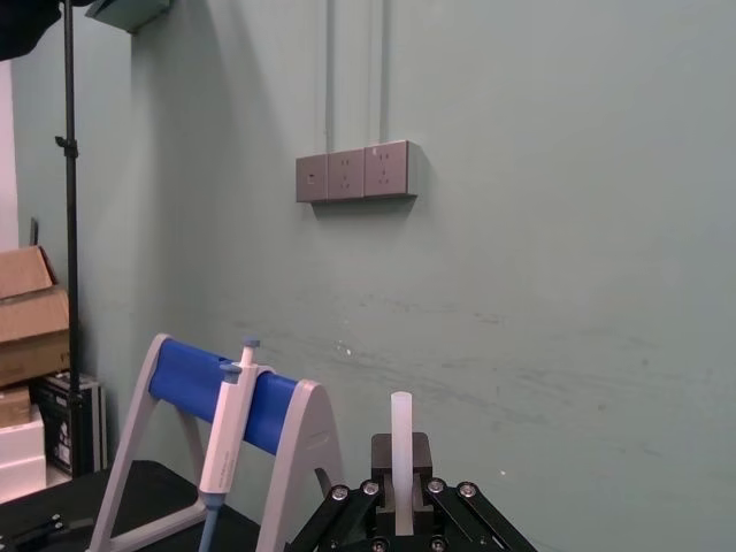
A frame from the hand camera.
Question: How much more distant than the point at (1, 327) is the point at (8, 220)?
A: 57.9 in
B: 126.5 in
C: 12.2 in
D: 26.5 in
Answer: D: 26.5 in

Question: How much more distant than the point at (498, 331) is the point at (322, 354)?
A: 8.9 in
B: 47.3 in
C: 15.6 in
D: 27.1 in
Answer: A: 8.9 in

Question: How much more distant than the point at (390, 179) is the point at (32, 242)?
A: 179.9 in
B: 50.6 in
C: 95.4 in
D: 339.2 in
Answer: B: 50.6 in

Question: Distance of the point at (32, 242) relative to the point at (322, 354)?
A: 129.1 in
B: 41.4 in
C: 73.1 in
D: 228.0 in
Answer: C: 73.1 in

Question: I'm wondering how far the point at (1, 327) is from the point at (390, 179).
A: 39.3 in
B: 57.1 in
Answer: B: 57.1 in

